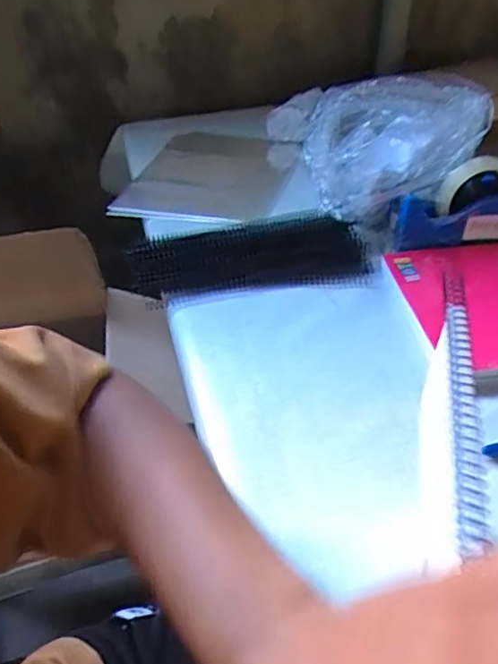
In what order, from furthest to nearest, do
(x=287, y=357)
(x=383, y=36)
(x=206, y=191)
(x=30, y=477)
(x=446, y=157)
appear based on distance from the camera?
(x=383, y=36)
(x=206, y=191)
(x=446, y=157)
(x=287, y=357)
(x=30, y=477)

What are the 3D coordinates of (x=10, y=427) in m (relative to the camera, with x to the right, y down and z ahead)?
(-0.106, 0.042, 0.243)

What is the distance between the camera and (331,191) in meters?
0.67

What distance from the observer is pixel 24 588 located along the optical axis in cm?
86.7

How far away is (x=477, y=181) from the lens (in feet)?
2.06

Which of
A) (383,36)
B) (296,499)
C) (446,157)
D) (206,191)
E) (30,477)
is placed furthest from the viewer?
(383,36)

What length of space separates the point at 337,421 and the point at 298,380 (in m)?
0.06

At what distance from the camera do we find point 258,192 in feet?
2.94

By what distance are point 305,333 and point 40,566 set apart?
597 mm

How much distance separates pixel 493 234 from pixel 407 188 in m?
0.13

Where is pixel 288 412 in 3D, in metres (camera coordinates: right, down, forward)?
(0.036, 0.073, 0.495)

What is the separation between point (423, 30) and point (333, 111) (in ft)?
2.31

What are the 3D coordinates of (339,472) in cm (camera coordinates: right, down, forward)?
(7.5, 11.6, 45.4)

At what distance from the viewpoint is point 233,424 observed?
0.48 metres

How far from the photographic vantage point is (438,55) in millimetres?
1251

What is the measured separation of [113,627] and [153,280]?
0.39 metres

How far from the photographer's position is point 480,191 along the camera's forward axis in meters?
0.64

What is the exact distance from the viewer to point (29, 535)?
0.27 metres

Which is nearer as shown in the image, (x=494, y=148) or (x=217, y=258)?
(x=217, y=258)

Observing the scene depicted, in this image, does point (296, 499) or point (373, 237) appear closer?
point (296, 499)

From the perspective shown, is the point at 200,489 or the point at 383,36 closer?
the point at 200,489

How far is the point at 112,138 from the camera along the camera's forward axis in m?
1.10

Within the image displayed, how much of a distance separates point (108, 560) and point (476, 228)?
0.74m
